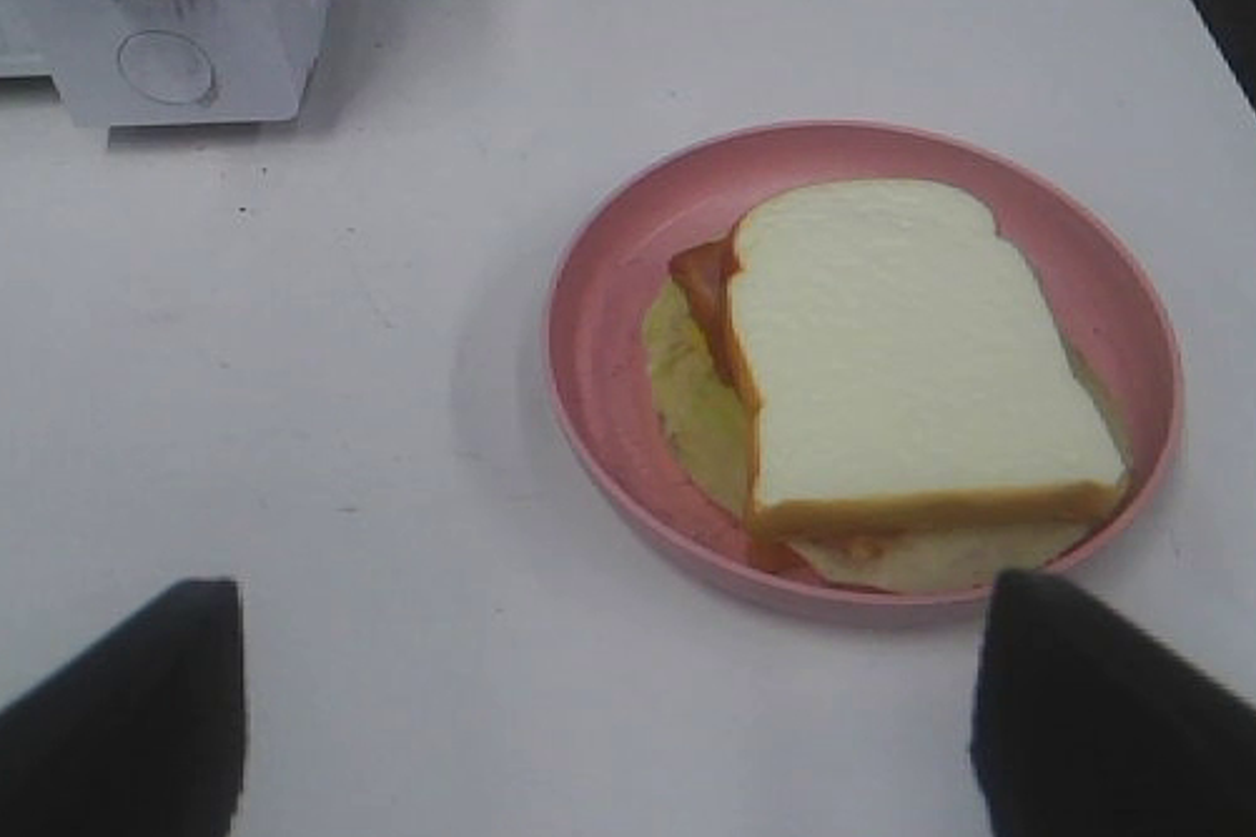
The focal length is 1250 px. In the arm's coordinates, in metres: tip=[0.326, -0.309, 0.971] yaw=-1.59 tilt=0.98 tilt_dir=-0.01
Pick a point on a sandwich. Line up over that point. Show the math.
Sandwich: at (901, 377)
Going straight down, the gripper lands: below the image
Offset right in the image: about 0.091 m
Offset up in the image: about 0.169 m
Image right, in the arm's axes = (cos(yaw), sin(yaw)) = (cos(-1.59), sin(-1.59)) = (-0.019, -1.000)
Image up, in the arm's axes = (-sin(yaw), cos(yaw)) = (1.000, -0.019)
Move = offset right * image right + offset up * image up = 0.091 * (-0.019, -1.000) + 0.169 * (1.000, -0.019) = (0.167, -0.094) m
New position = tip + move = (0.326, -0.309) + (0.167, -0.094) = (0.493, -0.403) m
Distance to move = sqrt(0.167^2 + (-0.094)^2) = 0.192 m
Lined up already (within 0.02 m)? 0.192 >= 0.02, so no
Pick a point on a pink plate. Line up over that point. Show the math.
Pink plate: at (597, 301)
Going straight down, the gripper lands: below the image
Offset right in the image: about -0.002 m
Offset up in the image: about 0.233 m
Image right, in the arm's axes = (cos(yaw), sin(yaw)) = (cos(-1.59), sin(-1.59)) = (-0.019, -1.000)
Image up, in the arm's axes = (-sin(yaw), cos(yaw)) = (1.000, -0.019)
Move = offset right * image right + offset up * image up = -0.002 * (-0.019, -1.000) + 0.233 * (1.000, -0.019) = (0.233, -0.002) m
New position = tip + move = (0.326, -0.309) + (0.233, -0.002) = (0.559, -0.311) m
Distance to move = sqrt(0.233^2 + (-0.002)^2) = 0.233 m
Lined up already (within 0.02 m)? 0.233 >= 0.02, so no
